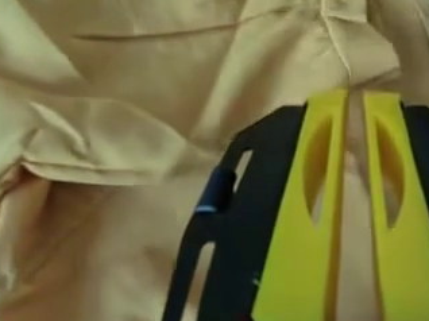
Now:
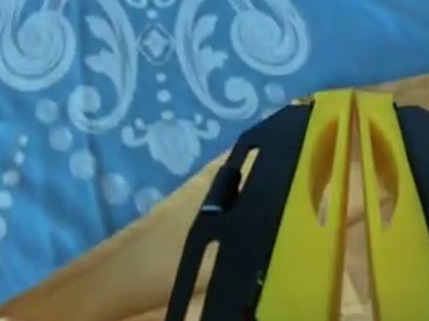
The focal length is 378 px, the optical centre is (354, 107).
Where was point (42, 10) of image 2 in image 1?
out of view
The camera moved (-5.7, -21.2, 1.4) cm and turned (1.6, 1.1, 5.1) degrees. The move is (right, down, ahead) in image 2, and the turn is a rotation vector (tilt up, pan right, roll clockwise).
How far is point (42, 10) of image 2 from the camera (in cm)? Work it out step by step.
Match in image 1: out of view, so can't triangulate
Depth ≈ 22.1 cm
